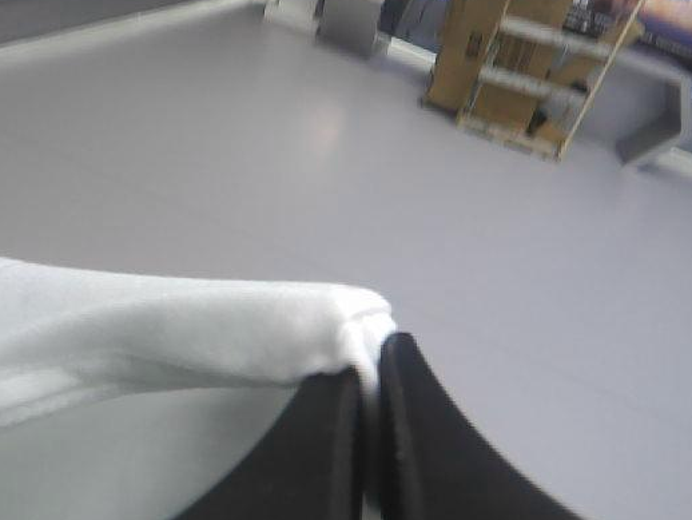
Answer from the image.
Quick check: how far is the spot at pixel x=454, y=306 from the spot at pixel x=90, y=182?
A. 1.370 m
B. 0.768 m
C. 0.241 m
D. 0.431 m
A.
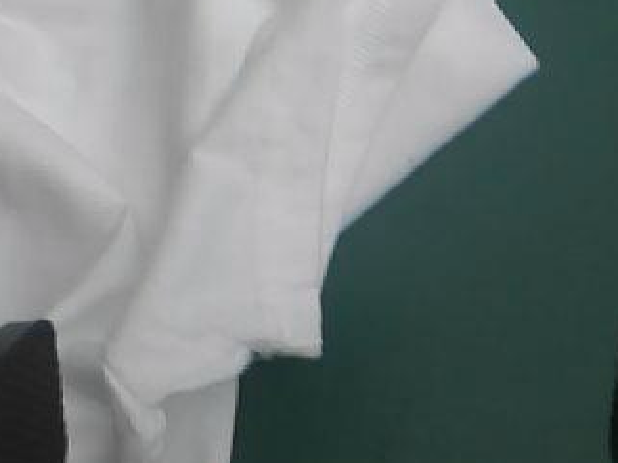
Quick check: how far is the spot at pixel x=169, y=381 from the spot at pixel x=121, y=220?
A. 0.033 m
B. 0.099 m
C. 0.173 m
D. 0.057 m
D.
